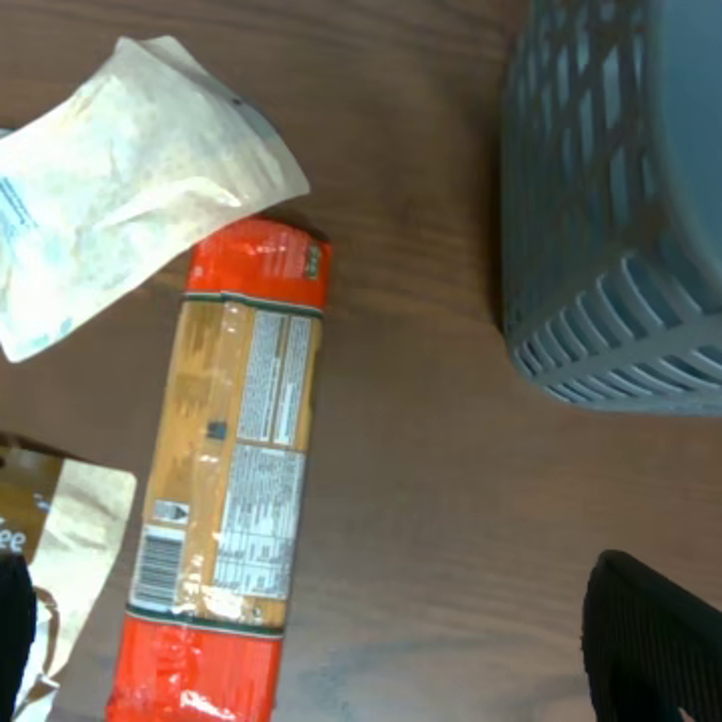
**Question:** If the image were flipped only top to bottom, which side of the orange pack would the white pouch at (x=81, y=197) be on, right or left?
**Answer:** left

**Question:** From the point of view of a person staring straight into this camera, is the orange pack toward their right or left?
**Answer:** right

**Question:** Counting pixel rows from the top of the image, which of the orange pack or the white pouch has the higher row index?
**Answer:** the orange pack

